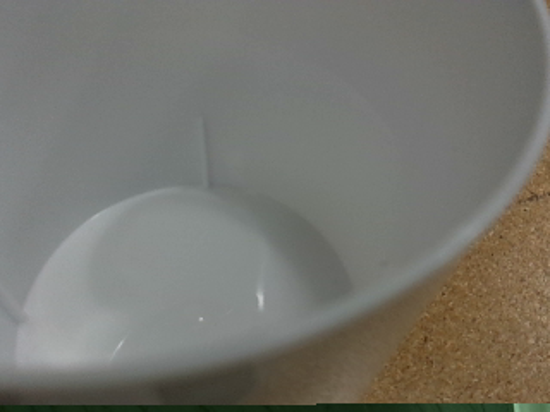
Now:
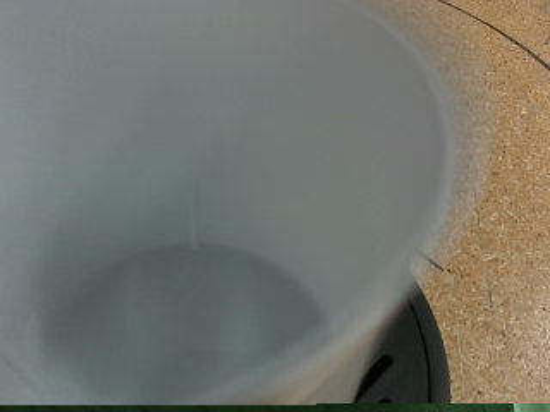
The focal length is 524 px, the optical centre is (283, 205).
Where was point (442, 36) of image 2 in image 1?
out of view
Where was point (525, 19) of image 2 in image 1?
out of view
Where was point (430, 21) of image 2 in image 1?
out of view
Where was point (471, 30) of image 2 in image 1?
out of view
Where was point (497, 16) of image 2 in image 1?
out of view
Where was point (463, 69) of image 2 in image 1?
out of view
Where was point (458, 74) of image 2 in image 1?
out of view
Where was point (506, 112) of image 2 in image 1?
out of view
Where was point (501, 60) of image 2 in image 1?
out of view
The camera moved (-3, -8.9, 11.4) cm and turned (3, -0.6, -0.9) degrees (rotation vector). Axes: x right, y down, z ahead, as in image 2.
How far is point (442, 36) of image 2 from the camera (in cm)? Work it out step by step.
Match in image 1: out of view, so can't triangulate
Depth ~ 26.8 cm
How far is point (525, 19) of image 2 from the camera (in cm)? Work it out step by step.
Match in image 1: out of view, so can't triangulate
Depth ~ 27.7 cm
